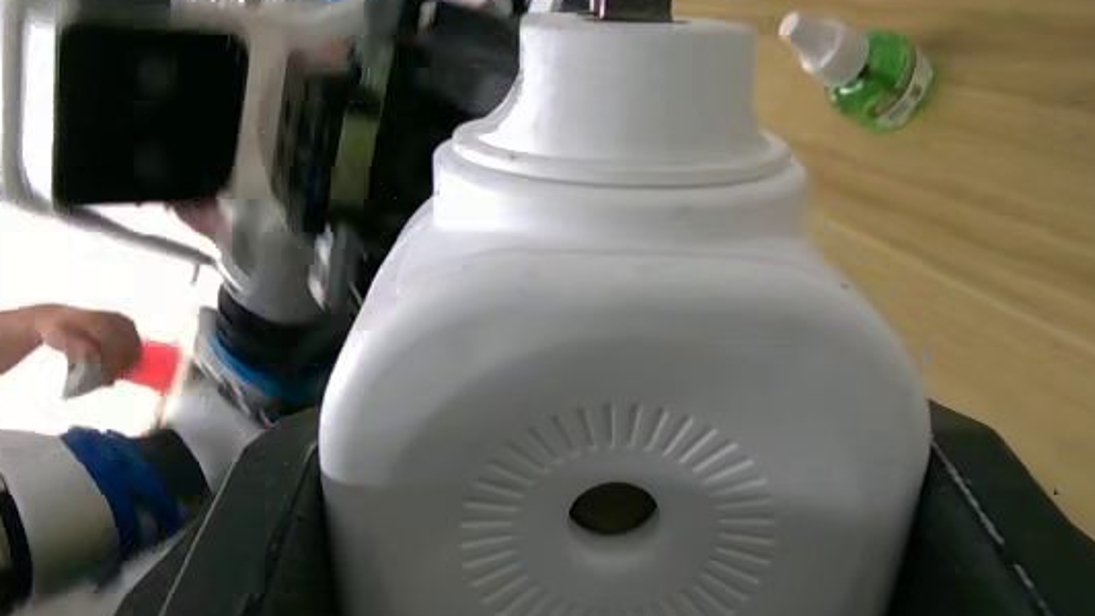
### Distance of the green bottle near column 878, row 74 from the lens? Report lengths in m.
0.370

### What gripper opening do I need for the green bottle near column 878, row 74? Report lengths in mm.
36

